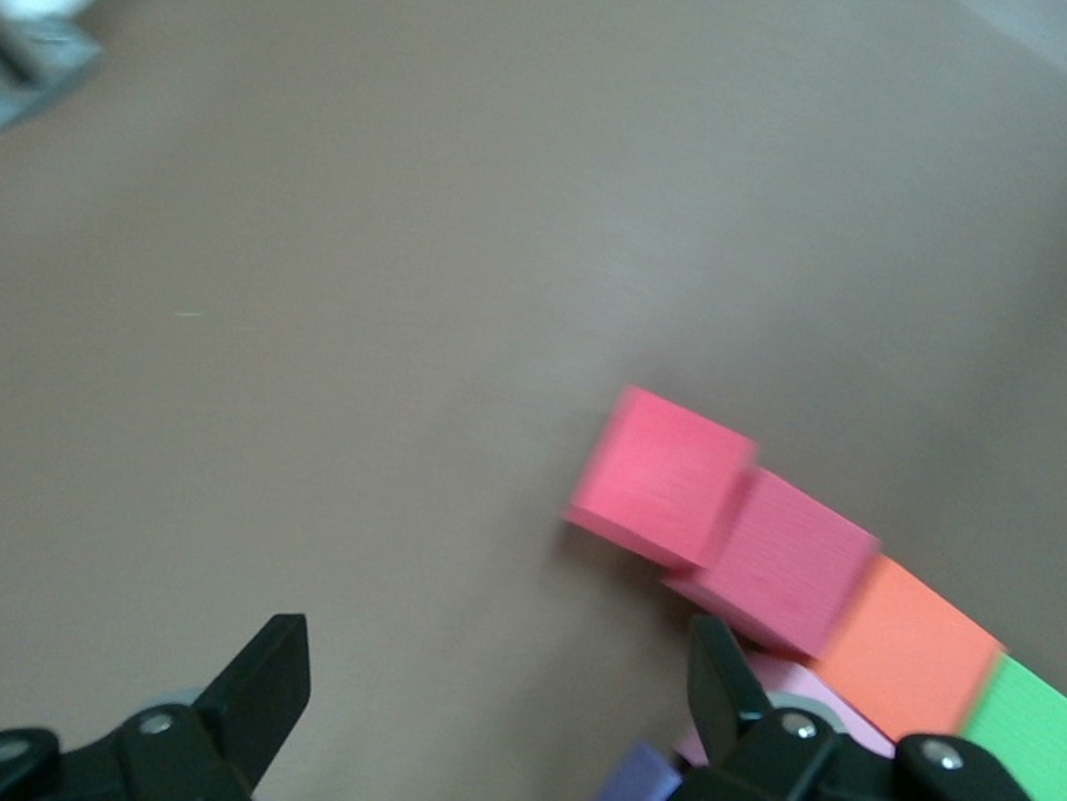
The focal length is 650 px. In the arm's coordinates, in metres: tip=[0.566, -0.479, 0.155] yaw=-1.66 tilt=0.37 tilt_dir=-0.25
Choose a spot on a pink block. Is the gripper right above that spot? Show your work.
Pink block: at (657, 491)
Going straight down, the gripper lands at: (501, 623)
Error right in the picture ~ 0.068 m
Error up in the picture ~ 0.055 m
Picture right, in the arm's axes = (cos(yaw), sin(yaw)) = (cos(-1.66), sin(-1.66)) = (-0.089, -0.996)
Picture up, in the arm's axes = (-sin(yaw), cos(yaw)) = (0.996, -0.089)
Move = error right * picture right + error up * picture up = 0.068 * (-0.089, -0.996) + 0.055 * (0.996, -0.089) = (0.049, -0.073) m
Target = tip + move = (0.566, -0.479) + (0.049, -0.073) = (0.615, -0.552) m
Length of the move = sqrt(0.049**2 + (-0.073)**2) = 0.088 m
Lined up (within 0.02 m)? 0.088 >= 0.02, so no
